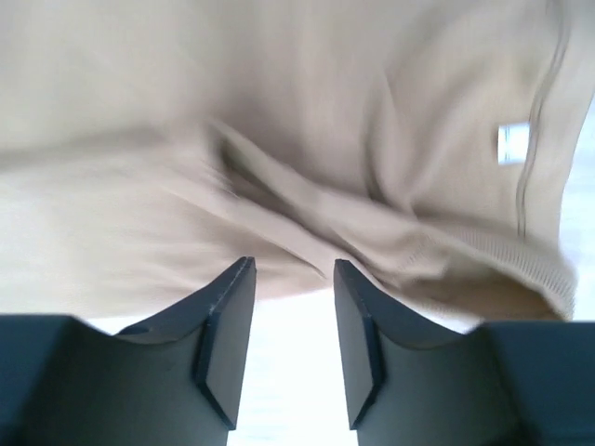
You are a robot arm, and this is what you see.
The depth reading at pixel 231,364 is 0.100 meters.
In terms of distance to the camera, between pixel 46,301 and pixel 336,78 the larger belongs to pixel 46,301.
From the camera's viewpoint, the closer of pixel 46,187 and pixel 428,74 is pixel 428,74.
